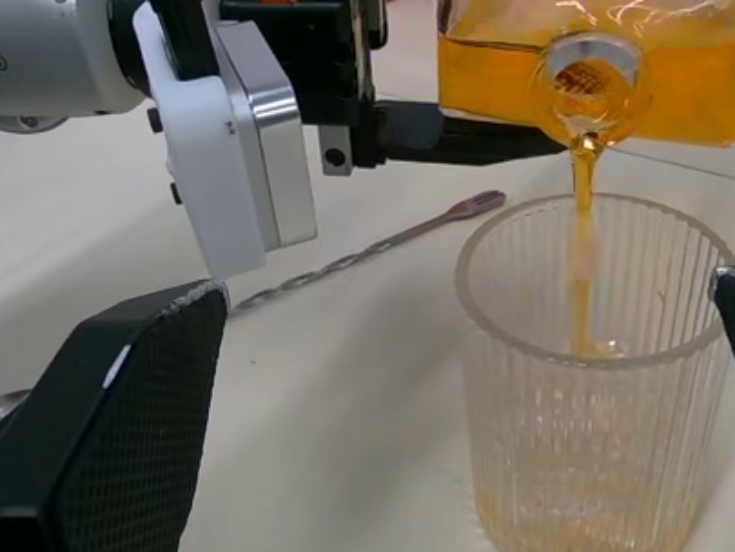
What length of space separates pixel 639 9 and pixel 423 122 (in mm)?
70

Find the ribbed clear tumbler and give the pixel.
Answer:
[592,393]

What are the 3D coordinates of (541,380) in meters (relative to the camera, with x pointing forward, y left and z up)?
(0.148, -0.037, -0.022)

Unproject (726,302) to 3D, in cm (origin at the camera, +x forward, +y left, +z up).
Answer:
(9.9, -5.2, -0.4)

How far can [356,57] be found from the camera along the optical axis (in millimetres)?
191

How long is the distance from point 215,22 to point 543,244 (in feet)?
0.338

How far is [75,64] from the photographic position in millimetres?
190

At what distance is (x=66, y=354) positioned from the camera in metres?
0.072

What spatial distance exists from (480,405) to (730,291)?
89 millimetres

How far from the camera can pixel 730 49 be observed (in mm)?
166

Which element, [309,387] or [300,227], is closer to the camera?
[300,227]

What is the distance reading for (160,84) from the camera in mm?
137

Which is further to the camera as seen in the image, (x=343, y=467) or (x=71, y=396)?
(x=343, y=467)

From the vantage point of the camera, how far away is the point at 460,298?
16.3 cm

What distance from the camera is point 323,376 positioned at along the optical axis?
0.909 ft

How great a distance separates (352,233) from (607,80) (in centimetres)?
19.0

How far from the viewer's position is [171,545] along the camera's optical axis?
0.081 meters

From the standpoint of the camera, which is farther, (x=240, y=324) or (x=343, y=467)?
(x=240, y=324)
